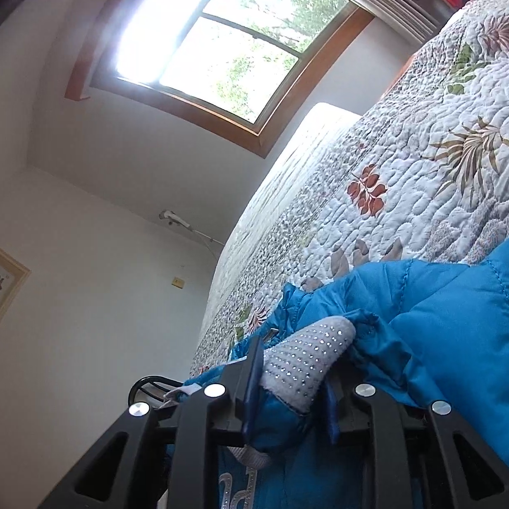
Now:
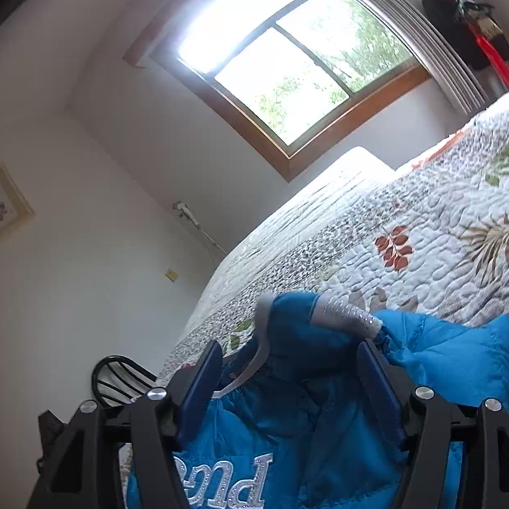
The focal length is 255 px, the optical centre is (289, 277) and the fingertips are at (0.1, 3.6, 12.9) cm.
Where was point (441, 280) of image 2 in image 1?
[424, 213]
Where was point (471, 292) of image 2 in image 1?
[462, 219]
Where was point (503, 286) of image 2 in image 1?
[498, 201]
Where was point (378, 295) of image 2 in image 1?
[359, 248]
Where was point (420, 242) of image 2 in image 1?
[392, 176]
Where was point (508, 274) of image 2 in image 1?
[501, 185]
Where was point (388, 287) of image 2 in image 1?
[368, 236]
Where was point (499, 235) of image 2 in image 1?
[477, 141]
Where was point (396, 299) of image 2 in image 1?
[379, 248]
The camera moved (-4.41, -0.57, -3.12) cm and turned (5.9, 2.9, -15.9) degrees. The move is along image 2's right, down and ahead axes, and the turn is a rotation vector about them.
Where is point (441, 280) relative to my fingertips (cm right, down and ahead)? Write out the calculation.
Match in image 1: (424, 213)
Lens distortion: too large to triangulate
Estimated depth: about 21.9 cm
Right of the camera: about 15.0 cm
Down from the camera: about 0.3 cm
Offset = (right, down, depth) - fingertips = (15.0, 0.3, 21.9) - (0.1, 3.6, 12.9) = (14.9, -3.3, 9.0) cm
Would closing now pinch that exact spot? no
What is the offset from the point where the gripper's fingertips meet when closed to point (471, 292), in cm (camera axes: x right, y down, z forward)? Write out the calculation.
Match in image 1: (462, 219)
Lens distortion: too large to triangulate
Estimated depth: about 17.9 cm
Right of the camera: about 15.8 cm
Down from the camera: about 1.3 cm
Offset = (right, down, depth) - fingertips = (15.8, 1.3, 17.9) - (0.1, 3.6, 12.9) = (15.7, -2.3, 5.0) cm
Would closing now pinch that exact spot? no
